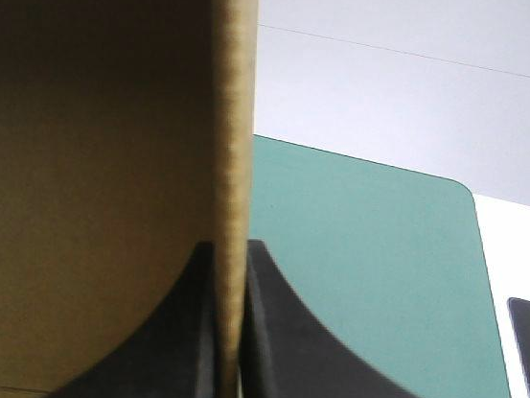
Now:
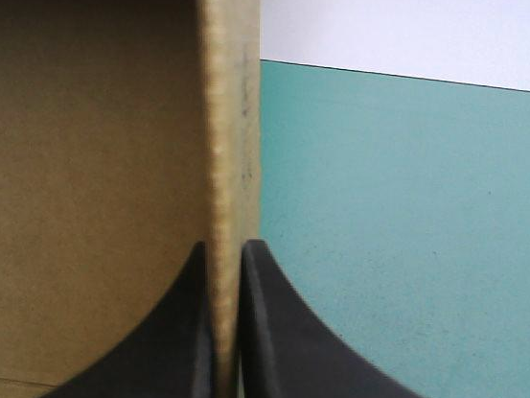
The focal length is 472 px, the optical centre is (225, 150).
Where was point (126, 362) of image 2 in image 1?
on the gripper
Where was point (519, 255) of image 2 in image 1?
[272, 239]
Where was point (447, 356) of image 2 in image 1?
hidden
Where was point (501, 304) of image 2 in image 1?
hidden
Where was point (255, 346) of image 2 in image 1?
on the gripper
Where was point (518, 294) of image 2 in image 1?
hidden
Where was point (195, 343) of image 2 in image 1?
on the gripper
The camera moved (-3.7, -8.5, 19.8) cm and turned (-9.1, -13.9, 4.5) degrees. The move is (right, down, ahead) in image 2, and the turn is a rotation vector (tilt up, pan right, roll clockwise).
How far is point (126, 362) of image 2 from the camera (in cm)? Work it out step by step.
In image 1: it moves with the camera, so can't triangulate
Depth ≈ 6.9 cm
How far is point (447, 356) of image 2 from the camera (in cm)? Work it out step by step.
In image 1: hidden, so can't triangulate
Depth ≈ 39.6 cm
